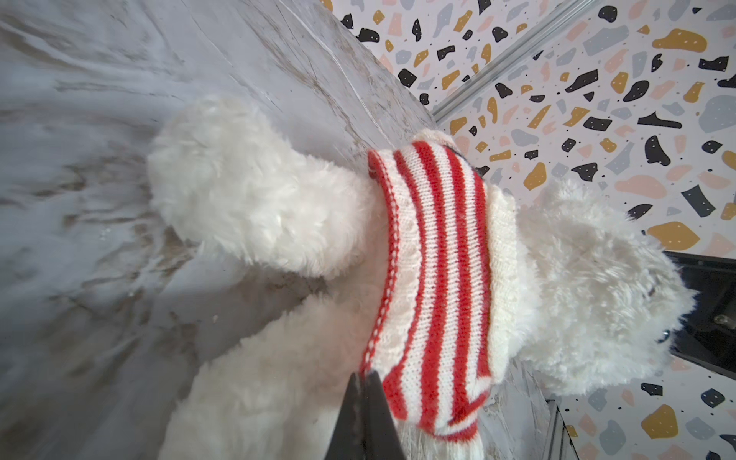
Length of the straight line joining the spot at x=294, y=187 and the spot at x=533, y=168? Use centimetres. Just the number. 69.0
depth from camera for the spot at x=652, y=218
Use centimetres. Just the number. 50.8
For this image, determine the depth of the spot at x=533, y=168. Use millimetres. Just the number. 624
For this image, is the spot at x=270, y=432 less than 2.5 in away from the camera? No
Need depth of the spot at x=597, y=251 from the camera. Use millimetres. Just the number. 151
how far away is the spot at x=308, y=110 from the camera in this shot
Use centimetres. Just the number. 26.7
